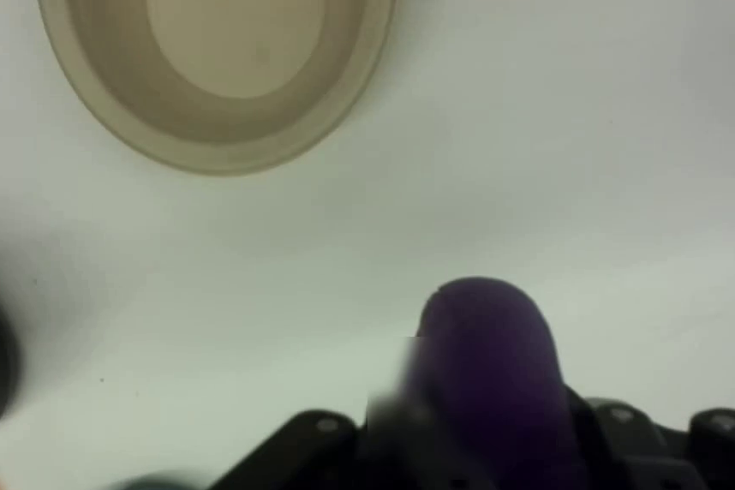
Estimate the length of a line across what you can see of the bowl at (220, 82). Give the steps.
Actual size ≈ 13.0 cm
Edges: (74, 87), (363, 87)
Apparent size = 363 - 74 = 289 px
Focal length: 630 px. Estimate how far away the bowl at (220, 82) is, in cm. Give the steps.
Depth = focal length × actual size / apparent size = 630 × 13.0 / 289 = 28.3 cm
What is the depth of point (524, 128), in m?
0.301
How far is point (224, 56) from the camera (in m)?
0.303
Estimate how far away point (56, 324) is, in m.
0.357
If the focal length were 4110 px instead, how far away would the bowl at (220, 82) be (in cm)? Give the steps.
Depth = focal length × actual size / apparent size = 4110 × 13.0 / 289 = 184.9 cm
